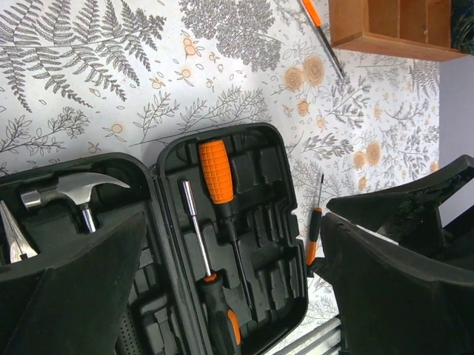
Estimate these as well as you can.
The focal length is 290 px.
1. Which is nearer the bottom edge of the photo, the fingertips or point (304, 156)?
The fingertips.
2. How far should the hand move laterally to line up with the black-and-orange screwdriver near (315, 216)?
Right by 10.8 cm.
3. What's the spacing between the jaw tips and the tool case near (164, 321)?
17.2 cm.
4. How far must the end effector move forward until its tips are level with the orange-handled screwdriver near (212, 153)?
11.7 cm.
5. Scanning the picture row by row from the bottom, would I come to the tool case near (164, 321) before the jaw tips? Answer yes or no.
Yes.
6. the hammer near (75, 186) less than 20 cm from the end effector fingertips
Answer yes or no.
Yes.
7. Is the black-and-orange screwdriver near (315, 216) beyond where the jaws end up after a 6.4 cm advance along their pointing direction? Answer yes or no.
Yes.
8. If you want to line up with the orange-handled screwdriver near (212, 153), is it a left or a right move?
Left.
